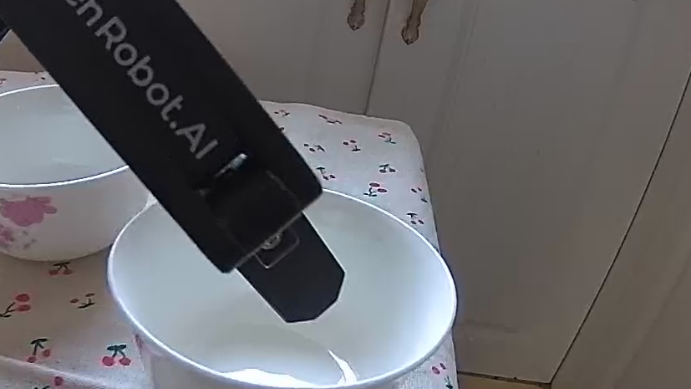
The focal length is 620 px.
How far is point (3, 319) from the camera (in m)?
0.233
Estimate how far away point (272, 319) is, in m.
0.252
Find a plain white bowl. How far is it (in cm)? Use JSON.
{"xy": [283, 356], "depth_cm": 23.6}
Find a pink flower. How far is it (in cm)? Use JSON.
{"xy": [25, 212], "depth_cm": 23.0}
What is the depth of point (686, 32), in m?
0.558
